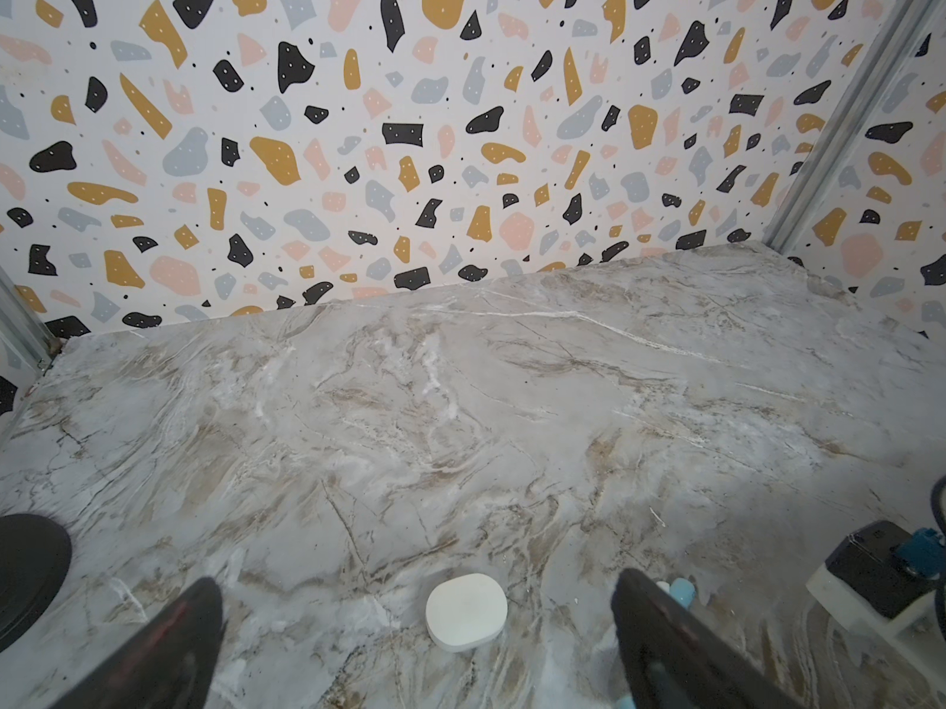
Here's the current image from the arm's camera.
> If we only count the gripper's forward direction, how far is the white charging case at pixel <466, 611> from the fingertips? Use millimetres. Roughly is fine.
115 mm
> What is the lateral distance, with direction, from the gripper tips to the white charging case at pixel <466, 611>? Use millimetres. Roughly is fine.
right: 35 mm
